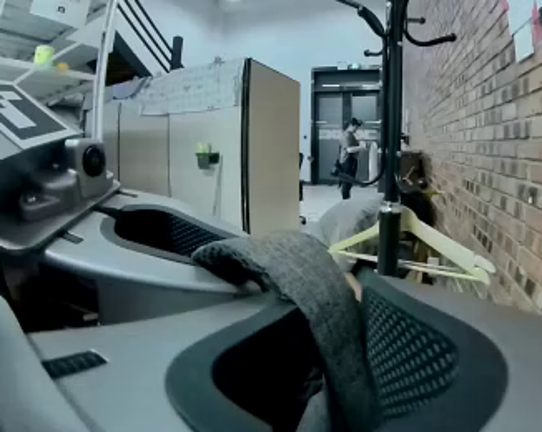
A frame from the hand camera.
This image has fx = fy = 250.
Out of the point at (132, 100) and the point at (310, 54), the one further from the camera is the point at (310, 54).
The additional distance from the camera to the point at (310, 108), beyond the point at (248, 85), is 3.06 m.
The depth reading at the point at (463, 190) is 0.98 m.
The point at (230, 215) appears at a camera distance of 2.08 m.
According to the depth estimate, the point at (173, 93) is 2.10 m from the camera.
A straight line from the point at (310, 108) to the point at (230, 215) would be 3.67 m long.
